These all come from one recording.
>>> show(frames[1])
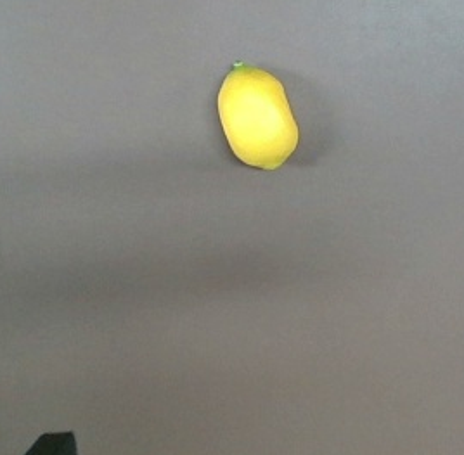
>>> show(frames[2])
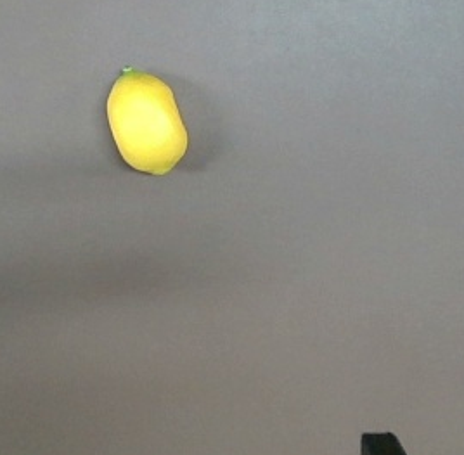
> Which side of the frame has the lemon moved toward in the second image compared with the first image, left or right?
left
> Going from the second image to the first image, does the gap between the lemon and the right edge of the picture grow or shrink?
shrink
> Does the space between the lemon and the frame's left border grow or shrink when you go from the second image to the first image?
grow
